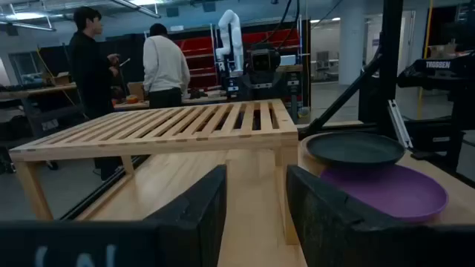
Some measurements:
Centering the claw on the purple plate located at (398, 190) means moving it 10.9 in to the right and 7.3 in down.
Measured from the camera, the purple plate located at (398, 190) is 17.0 in away.
